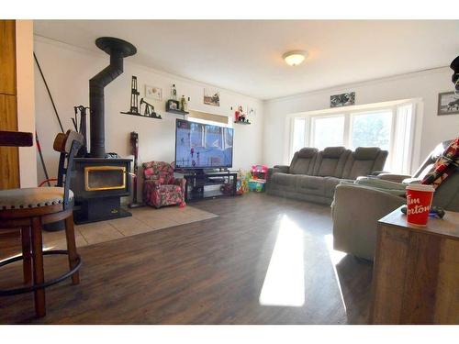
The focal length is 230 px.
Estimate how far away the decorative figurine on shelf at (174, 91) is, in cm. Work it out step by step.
Edge pixels: (173, 83), (173, 99)
Actual span ≈ 27.1 cm
Span in the image = 99 - 83 = 16 px
Distance from the camera = focal length * actual span / span in the image = 230 * 27.1 / 16 = 389.6 cm
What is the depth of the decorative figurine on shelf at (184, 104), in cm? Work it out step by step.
Edge pixels: (184, 95), (183, 112)
Actual span ≈ 29.5 cm
Span in the image = sqrt((184 - 183)^2 + (112 - 95)^2) = 17 px
Distance from the camera = focal length * actual span / span in the image = 230 * 29.5 / 17 = 399.1 cm
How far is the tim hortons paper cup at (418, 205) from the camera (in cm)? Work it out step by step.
Edge pixels: (420, 183), (420, 225)
Actual span ≈ 16.3 cm
Span in the image = 225 - 183 = 42 px
Distance from the camera = focal length * actual span / span in the image = 230 * 16.3 / 42 = 89.3 cm
